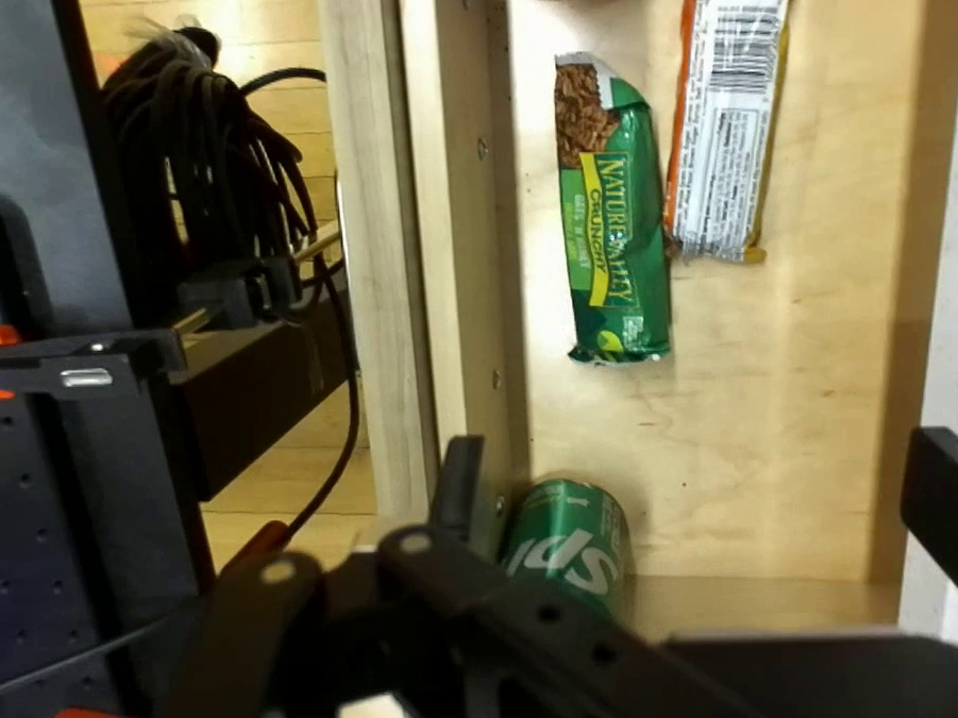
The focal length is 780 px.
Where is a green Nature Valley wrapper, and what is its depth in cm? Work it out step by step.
Position in the image: (612, 224)
Edge pixels: (605, 66), (624, 362)
Size in the image = sqrt((624 - 605)^2 + (362 - 66)^2) = 297 px
Actual size: about 12.2 cm
Distance from the camera = focal length * actual size / size in the image = 780 * 12.2 / 297 = 32.0 cm
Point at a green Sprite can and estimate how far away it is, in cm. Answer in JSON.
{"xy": [570, 543], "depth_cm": 33.8}
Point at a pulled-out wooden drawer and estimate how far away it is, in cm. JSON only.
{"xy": [767, 426], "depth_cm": 37.9}
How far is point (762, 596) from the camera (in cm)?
39.3
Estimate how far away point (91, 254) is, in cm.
29.9
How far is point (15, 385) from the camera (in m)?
0.271
